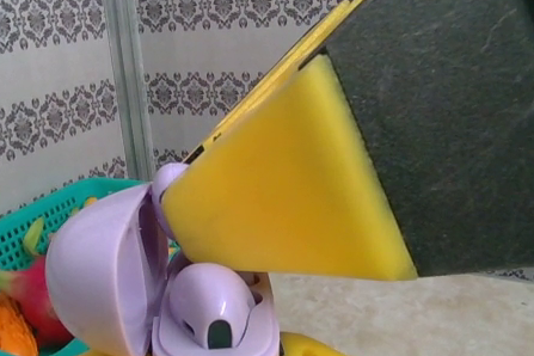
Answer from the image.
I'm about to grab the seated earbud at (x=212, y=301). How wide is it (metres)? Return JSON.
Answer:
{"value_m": 0.013}
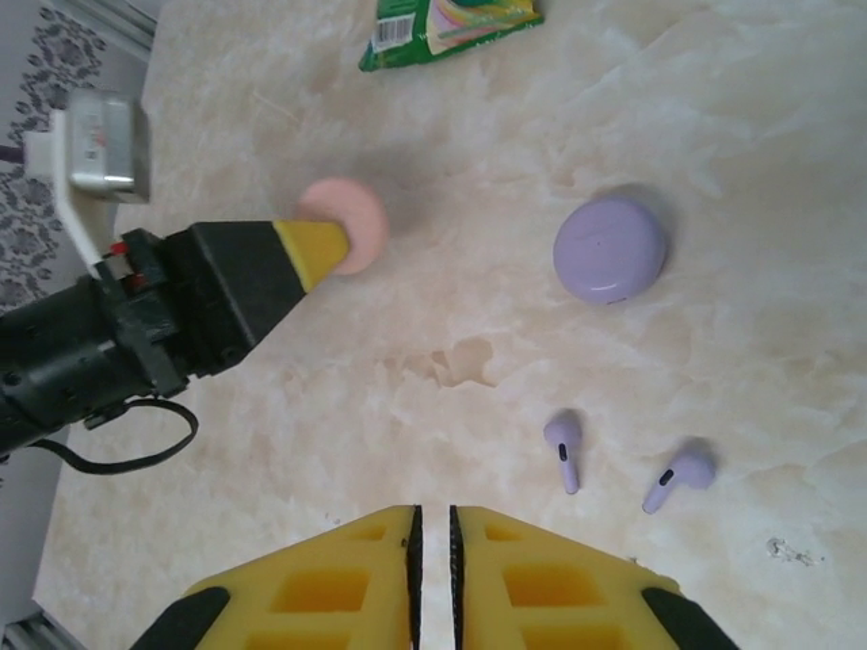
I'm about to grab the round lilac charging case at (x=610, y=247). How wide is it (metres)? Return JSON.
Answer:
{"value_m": 0.048}
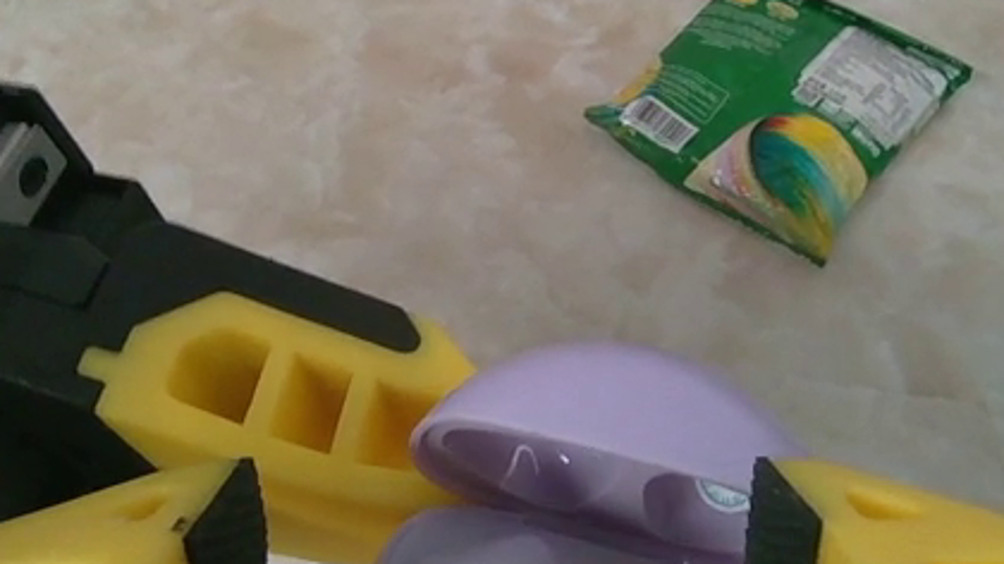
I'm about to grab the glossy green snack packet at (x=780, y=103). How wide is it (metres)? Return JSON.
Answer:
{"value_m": 0.124}
